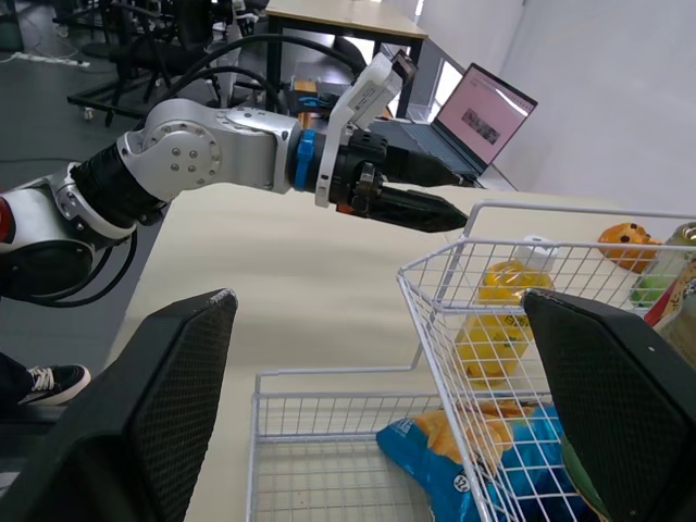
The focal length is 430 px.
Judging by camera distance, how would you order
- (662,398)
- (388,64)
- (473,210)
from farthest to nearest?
(388,64) → (473,210) → (662,398)

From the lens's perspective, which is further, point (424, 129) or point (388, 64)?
point (424, 129)

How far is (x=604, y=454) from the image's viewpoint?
2.87 inches

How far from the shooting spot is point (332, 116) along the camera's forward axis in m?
0.301

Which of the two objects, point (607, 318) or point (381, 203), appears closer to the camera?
point (607, 318)

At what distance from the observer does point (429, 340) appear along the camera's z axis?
0.669 feet

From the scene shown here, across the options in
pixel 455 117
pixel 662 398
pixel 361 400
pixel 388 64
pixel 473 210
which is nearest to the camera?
pixel 662 398

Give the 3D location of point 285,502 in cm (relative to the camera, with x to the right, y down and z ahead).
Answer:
(-4.6, 16.9, 29.7)

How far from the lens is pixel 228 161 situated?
320 mm

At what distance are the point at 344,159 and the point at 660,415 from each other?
0.275 m

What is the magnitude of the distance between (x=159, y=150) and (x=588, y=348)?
30.3 centimetres

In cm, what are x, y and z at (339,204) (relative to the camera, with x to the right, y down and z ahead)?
(-0.9, -4.4, 33.4)

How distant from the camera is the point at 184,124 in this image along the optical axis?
0.980 feet

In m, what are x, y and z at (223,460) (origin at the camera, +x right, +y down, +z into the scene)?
(-0.094, 0.147, 0.314)

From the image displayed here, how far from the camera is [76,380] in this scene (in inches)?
42.20

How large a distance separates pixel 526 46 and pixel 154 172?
4.090ft

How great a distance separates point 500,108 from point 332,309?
86.2 cm

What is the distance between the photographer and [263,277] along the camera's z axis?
482 millimetres

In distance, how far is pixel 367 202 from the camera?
0.318 metres

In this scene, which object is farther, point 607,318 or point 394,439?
point 394,439

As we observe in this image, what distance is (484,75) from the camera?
1148 mm

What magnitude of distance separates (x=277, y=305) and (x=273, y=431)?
0.143m
